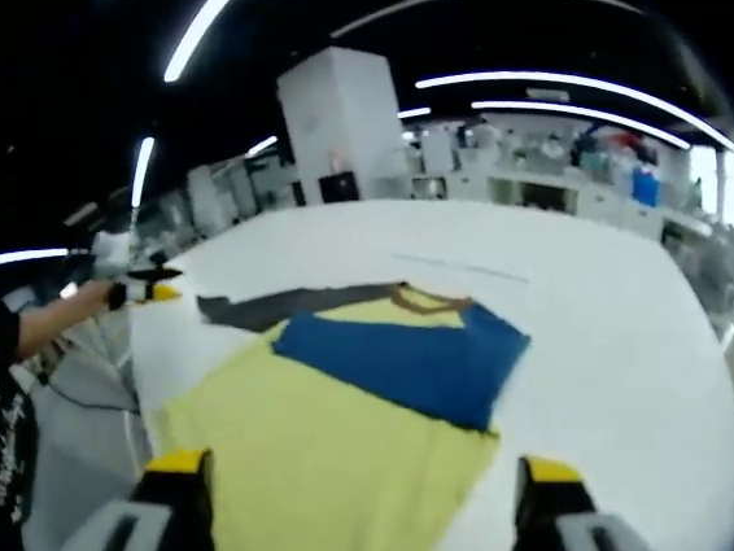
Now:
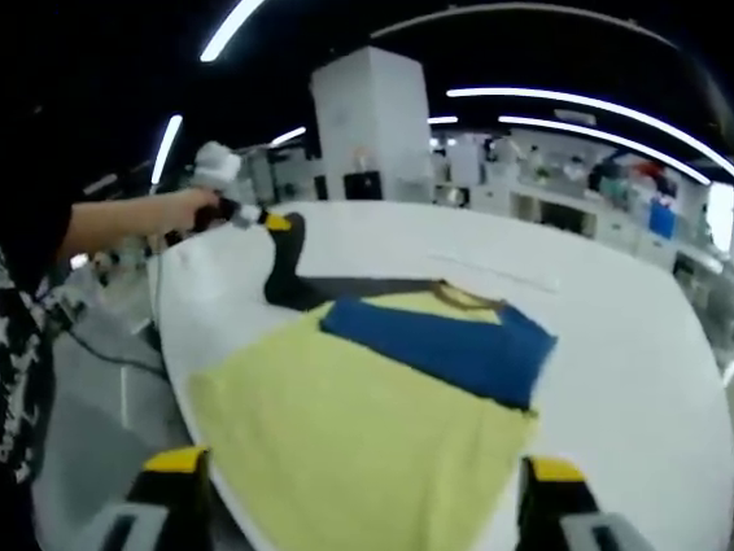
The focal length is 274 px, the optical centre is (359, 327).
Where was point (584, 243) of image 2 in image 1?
[563, 221]
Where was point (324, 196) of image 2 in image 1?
[302, 201]
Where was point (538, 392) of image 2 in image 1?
[503, 405]
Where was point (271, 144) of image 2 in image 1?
[247, 155]
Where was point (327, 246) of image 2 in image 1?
[289, 259]
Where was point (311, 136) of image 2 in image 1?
[283, 144]
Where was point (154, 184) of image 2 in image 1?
[136, 207]
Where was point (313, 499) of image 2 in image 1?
[256, 531]
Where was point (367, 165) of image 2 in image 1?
[341, 166]
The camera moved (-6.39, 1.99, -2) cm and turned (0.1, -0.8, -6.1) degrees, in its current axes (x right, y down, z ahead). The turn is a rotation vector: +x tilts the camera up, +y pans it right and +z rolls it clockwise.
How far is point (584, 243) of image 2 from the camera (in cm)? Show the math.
Match in image 1: (563, 221)
Lens distortion: too large to triangulate
Depth by eye ~ 66.8 cm
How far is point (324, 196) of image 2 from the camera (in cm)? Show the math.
Match in image 1: (302, 201)
Lens distortion: too large to triangulate
Depth by eye ~ 318.7 cm
